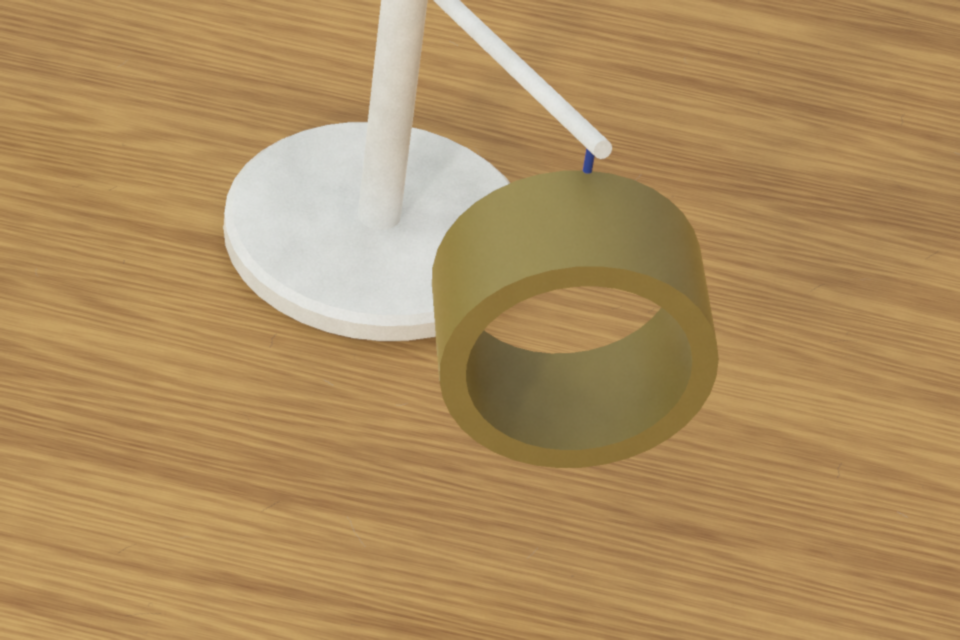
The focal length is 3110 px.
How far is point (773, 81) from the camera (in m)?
1.380
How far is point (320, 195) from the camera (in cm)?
126.7
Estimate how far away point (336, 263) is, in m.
1.238
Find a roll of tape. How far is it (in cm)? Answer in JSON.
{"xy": [582, 387], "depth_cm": 108.6}
